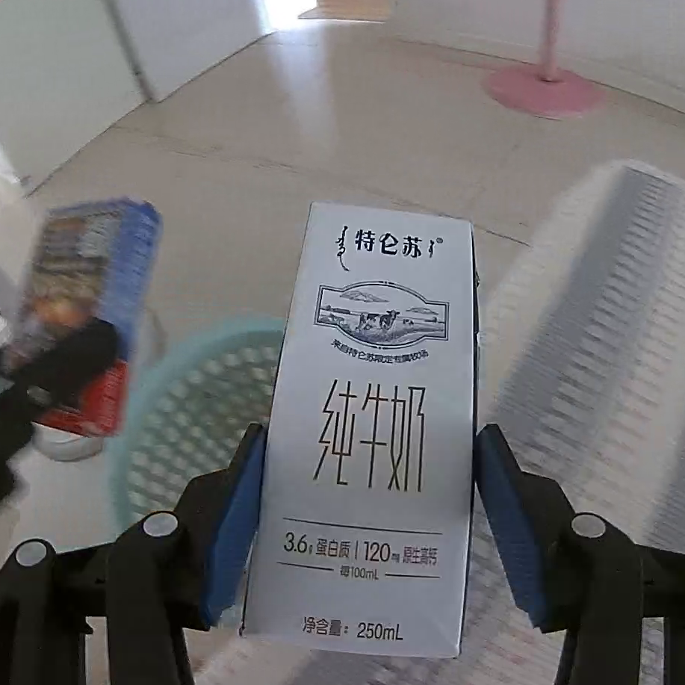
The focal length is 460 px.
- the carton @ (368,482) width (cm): 5.1
